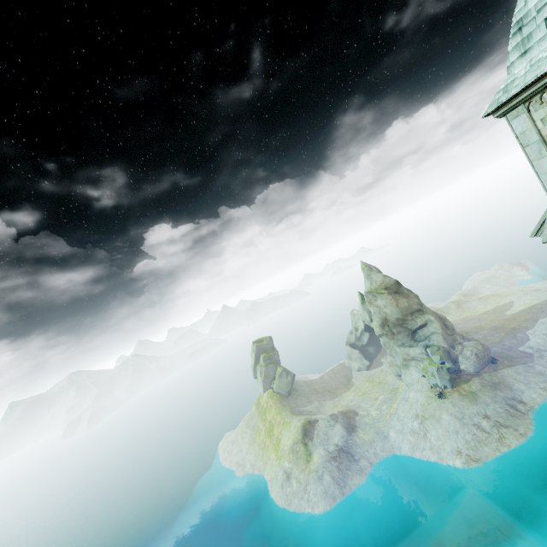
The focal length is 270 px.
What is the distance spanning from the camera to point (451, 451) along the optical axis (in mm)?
45719

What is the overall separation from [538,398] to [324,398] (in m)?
45.4

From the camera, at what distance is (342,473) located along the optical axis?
51594 millimetres

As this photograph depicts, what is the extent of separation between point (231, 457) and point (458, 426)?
59.5m

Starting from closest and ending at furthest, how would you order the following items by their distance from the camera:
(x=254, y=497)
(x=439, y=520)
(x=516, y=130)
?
(x=516, y=130)
(x=439, y=520)
(x=254, y=497)

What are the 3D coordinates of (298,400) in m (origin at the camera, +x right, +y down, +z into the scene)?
(7.02, 35.36, 76.19)

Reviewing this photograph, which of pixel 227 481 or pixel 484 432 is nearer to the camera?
pixel 484 432

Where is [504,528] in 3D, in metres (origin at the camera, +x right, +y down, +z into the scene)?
(31.33, 34.57, 37.06)

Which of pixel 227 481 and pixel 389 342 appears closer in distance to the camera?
pixel 389 342

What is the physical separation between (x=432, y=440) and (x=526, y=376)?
22486mm

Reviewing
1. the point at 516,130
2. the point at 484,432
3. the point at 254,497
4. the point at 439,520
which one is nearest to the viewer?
the point at 516,130

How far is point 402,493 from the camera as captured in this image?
1829 inches

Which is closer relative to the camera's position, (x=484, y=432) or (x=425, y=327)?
(x=484, y=432)

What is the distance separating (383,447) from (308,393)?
89.4 feet

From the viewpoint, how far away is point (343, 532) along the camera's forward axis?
44812 millimetres

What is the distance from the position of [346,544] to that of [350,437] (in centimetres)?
1744

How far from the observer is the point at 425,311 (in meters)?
64.1

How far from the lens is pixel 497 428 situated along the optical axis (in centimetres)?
4503

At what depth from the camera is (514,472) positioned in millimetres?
40594

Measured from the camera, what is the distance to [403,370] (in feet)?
199

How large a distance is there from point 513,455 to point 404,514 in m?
19.1

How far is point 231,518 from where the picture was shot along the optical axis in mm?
62812

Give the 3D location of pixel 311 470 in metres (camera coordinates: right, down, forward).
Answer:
(7.47, 38.67, 53.69)
